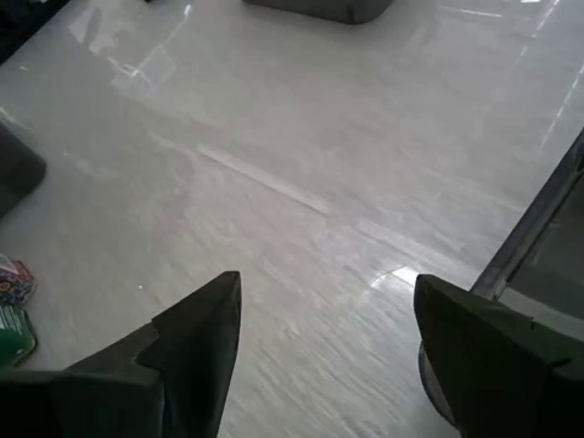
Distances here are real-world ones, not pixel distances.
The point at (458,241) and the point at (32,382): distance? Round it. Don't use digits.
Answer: Twenty-five centimetres
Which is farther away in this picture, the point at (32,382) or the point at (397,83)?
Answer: The point at (397,83)
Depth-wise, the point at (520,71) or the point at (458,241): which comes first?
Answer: The point at (458,241)
